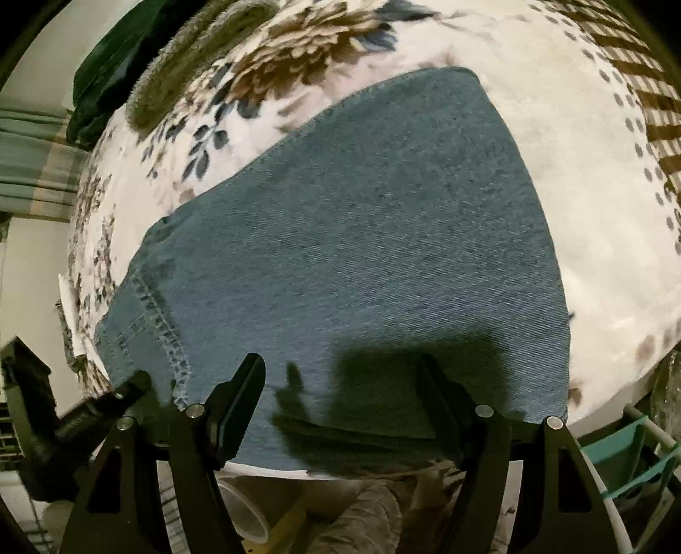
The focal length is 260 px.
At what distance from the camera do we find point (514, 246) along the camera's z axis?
98 mm

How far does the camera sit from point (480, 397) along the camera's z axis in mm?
106

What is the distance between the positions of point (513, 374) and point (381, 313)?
7.4 cm

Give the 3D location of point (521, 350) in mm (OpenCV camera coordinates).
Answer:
(86, 29, 98)

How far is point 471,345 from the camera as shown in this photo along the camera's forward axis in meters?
0.109

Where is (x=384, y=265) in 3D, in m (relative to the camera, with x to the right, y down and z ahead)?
(0.022, -0.011, 0.127)

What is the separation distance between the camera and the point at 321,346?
0.144 metres

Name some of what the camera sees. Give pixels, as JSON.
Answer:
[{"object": "teal rack", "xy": [630, 460]}, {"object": "pants", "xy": [362, 256]}]

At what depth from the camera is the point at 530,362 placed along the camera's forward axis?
0.096 m

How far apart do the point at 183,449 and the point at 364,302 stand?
10.4cm

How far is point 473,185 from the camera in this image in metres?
0.102

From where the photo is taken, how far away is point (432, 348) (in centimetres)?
11.8

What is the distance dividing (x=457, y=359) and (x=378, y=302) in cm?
4.9

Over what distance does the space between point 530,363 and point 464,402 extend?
2.01 inches

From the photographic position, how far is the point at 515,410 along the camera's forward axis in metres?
0.098
